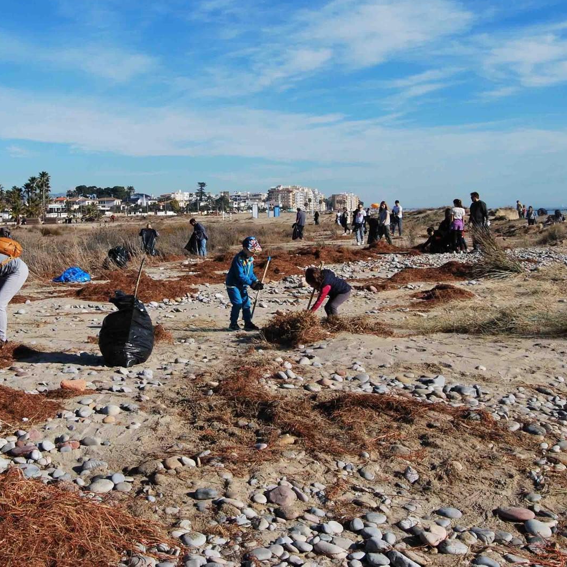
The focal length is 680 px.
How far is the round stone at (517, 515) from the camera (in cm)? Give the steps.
Opposite edges: (493, 512), (535, 516)
Physical size ≈ 27.0 cm
Size in pixels = √((535 − 493)² + (516 − 512)²) = 42 px
Distance from the camera = focal length × physical size ÷ size in pixels = 680 × 27.0 ÷ 42 = 437.1 cm
